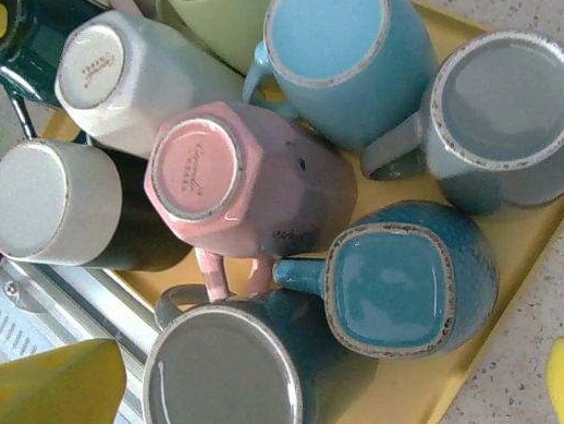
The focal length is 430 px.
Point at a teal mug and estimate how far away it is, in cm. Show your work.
Location: (406, 280)
Edge pixels: (360, 220), (429, 355)
Apparent size = √((429 - 360)² + (355 - 220)²) = 152 px
Physical size ≈ 5.5 cm
Distance from the camera = focal length · physical size / apparent size = 430 · 5.5 / 152 = 15.6 cm
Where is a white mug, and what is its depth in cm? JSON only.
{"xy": [131, 73], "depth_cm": 20.4}
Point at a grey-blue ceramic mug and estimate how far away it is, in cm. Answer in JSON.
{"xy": [503, 130], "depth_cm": 15.3}
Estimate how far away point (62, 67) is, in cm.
21.9
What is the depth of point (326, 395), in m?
0.174
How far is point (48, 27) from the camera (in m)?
0.233
